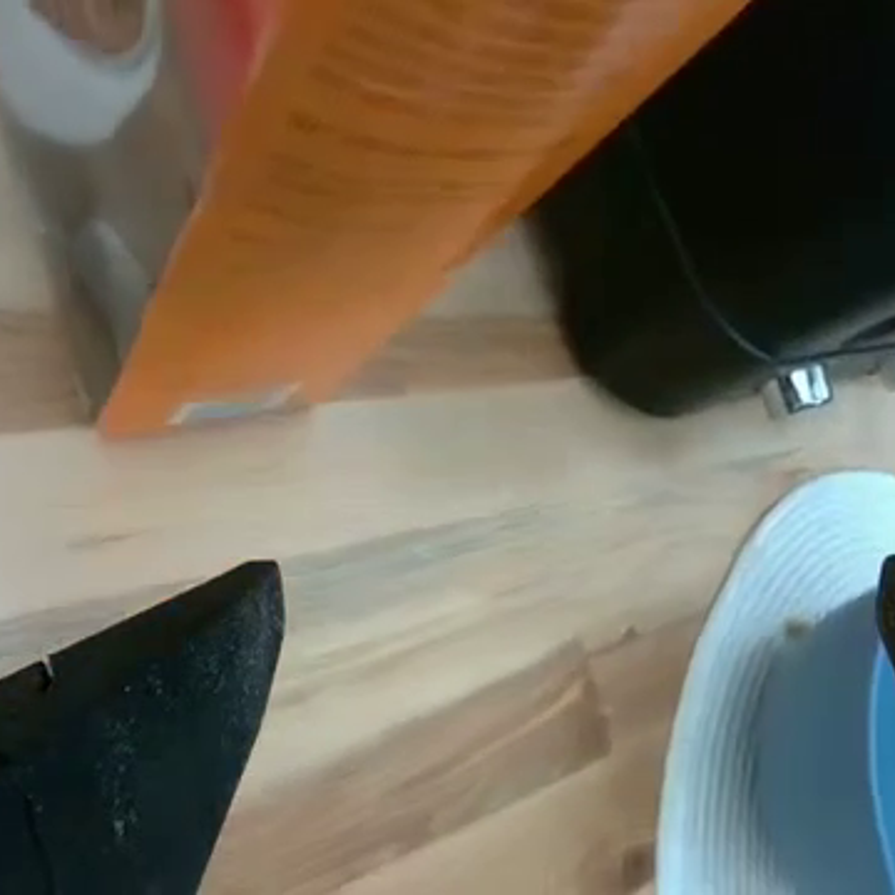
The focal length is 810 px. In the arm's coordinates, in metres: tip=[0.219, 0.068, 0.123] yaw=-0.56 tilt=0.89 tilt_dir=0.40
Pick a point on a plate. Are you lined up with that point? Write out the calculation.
Plate: at (799, 650)
Where the gripper would land if lowered straight down: (255, 666)
Gap right in the image ≈ 0.186 m
Gap up in the image ≈ 0.013 m
Image right, in the arm's axes = (cos(yaw), sin(yaw)) = (cos(-0.56), sin(-0.56)) = (0.847, -0.531)
Image up, in the arm's axes = (-sin(yaw), cos(yaw)) = (0.531, 0.847)
Move = gap right * image right + gap up * image up = 0.186 * (0.847, -0.531) + 0.013 * (0.531, 0.847) = (0.164, -0.088) m
New position = tip + move = (0.219, 0.068) + (0.164, -0.088) = (0.383, -0.020) m
Length of the move = sqrt(0.164^2 + (-0.088)^2) = 0.186 m
Lined up (within 0.02 m)? 0.186 >= 0.02, so no
